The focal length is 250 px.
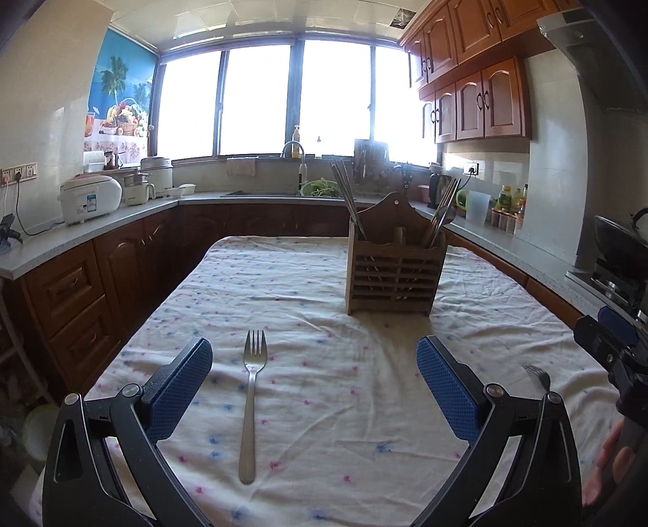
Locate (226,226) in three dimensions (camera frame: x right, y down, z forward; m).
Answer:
(-0.493, -0.227, 1.384)

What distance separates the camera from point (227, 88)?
1.701 meters

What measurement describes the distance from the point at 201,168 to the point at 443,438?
2117mm

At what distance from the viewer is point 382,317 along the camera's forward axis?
1.205 feet

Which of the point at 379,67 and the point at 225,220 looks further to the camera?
the point at 379,67

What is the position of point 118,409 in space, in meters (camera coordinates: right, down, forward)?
(-0.057, 0.043, 0.048)

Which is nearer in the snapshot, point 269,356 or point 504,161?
point 269,356

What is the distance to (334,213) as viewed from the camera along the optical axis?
136.5 cm

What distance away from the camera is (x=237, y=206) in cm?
134.3

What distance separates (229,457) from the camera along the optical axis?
151 mm

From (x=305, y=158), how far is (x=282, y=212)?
64.8 centimetres

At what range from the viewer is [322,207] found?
4.438ft

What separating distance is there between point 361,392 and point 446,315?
0.230 meters

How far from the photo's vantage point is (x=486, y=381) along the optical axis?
8.89 inches

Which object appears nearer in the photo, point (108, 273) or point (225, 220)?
point (108, 273)

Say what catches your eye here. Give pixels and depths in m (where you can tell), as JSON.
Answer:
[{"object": "steel fork", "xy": [252, 405], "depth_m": 0.206}, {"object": "slatted wooden utensil holder", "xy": [395, 264], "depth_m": 0.345}, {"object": "stove", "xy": [613, 289]}, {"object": "rice cooker", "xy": [91, 199]}, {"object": "flecked white tablecloth", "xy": [324, 316], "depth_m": 0.360}, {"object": "sink", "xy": [263, 193]}]

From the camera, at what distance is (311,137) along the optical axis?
182.7cm

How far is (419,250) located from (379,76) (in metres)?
2.138
